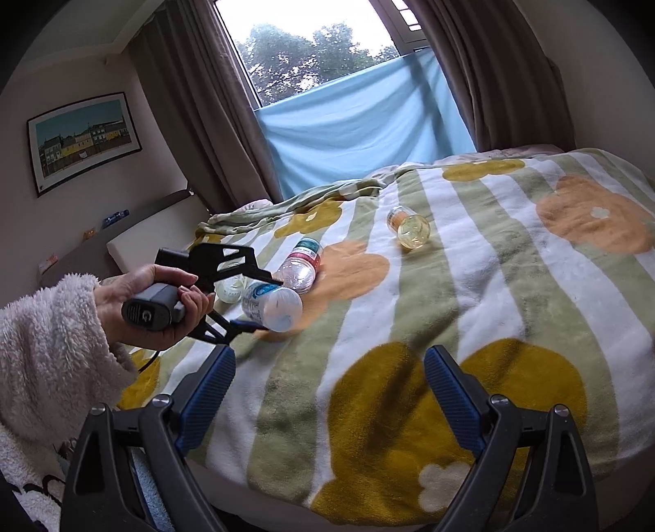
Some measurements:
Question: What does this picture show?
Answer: A person in a fluffy white sleeve uses a handheld black gripper near some clear bottles on a bed with a striped floral blanket, with a second gripper in the foreground and a window behind.

Question: Looking at this photo, would you say the point at [161, 171] is nearer to the camera than the striped floral blanket at [491, 286]?
Answer: no

Question: Estimate the extra distance from the camera to the point at [272, 303] compared with the point at [378, 407]. Reply in plain English.
Answer: Something like 108 millimeters.

Question: Compare the point at [298, 333] with the point at [152, 236]: which one is closer to the camera? Reply in plain English.
Answer: Looks like the point at [298, 333].

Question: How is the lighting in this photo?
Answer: Daylight comes from the window, which looks very bright, while the room is dimmer.

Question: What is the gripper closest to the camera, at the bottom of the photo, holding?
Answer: Nothing, its jaws are open and empty.

